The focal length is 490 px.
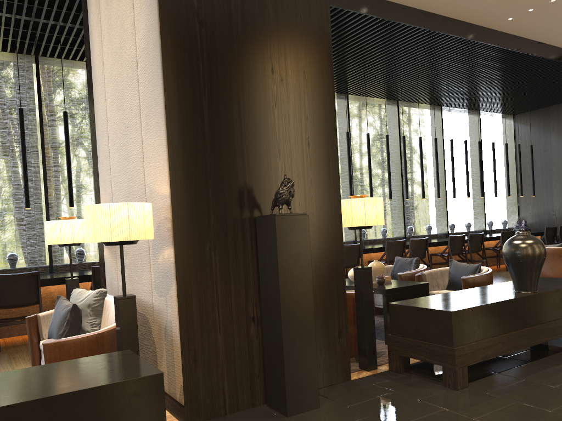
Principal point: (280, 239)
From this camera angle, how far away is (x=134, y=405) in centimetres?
208

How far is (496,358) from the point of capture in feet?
12.5

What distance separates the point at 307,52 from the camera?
11.0 feet

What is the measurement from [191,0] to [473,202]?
38.4 feet

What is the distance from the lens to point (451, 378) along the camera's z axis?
10.5ft

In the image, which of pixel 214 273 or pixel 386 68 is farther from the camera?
pixel 386 68

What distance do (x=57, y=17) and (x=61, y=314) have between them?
15.8 ft

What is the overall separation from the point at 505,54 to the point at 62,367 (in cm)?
875

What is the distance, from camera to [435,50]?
317 inches

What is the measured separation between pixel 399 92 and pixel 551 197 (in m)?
5.53

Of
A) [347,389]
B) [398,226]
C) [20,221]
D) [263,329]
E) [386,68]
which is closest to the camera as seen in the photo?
[263,329]

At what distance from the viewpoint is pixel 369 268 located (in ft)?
12.2

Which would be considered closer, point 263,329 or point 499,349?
point 263,329

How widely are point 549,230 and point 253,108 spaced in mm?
9954

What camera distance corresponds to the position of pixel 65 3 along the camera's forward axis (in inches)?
226

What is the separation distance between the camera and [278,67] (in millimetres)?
3226

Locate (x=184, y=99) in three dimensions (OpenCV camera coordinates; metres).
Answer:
(-0.57, -0.83, 2.88)

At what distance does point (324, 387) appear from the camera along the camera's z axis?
339 centimetres

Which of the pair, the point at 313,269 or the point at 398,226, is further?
the point at 398,226

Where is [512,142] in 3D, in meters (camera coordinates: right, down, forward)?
(6.49, -2.73, 13.63)

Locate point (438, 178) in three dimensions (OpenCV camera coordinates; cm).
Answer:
(329, -127, 1016)

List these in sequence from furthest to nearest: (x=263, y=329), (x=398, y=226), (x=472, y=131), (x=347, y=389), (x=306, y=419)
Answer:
(x=472, y=131) → (x=398, y=226) → (x=347, y=389) → (x=263, y=329) → (x=306, y=419)

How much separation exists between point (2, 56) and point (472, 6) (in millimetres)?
6921
